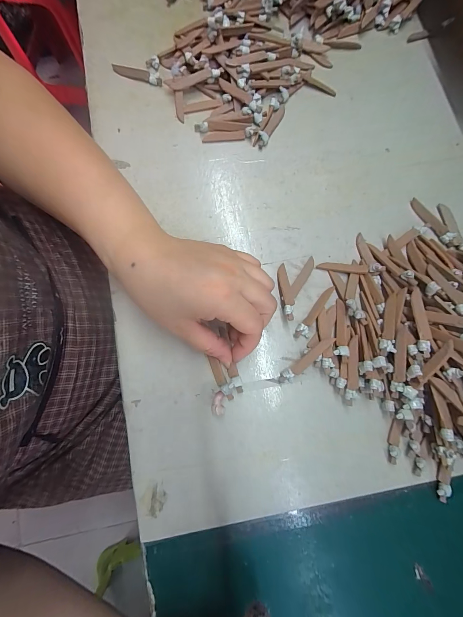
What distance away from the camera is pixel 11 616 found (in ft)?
0.716

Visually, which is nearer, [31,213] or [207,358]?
[207,358]

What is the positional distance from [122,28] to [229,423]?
18.16 inches

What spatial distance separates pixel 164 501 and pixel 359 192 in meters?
0.342

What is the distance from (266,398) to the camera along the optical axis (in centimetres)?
23.9

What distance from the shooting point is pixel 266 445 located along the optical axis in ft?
0.757

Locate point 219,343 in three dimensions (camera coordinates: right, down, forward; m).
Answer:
(-0.010, 0.029, 0.223)

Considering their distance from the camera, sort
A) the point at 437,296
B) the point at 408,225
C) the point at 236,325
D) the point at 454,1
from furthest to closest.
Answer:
the point at 454,1 → the point at 408,225 → the point at 437,296 → the point at 236,325

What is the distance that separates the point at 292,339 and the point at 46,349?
0.232 m

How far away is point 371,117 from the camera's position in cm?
28.9

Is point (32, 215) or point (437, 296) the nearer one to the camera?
point (437, 296)

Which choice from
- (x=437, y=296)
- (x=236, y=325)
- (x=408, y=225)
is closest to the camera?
(x=236, y=325)

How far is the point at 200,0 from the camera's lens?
31.8cm

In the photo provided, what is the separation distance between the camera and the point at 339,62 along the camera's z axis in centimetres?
30.8

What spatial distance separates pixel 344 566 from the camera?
8.43 inches

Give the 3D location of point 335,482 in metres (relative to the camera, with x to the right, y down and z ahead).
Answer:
(0.087, 0.147, 0.226)

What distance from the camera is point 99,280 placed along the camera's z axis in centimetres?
35.2

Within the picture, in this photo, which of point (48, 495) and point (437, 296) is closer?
point (437, 296)

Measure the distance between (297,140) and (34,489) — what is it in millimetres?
513

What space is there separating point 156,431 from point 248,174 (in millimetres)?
264

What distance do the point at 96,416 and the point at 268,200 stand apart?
0.332m

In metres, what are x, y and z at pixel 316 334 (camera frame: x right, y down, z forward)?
(0.078, 0.025, 0.248)

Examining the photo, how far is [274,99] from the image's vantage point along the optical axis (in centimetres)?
28.5
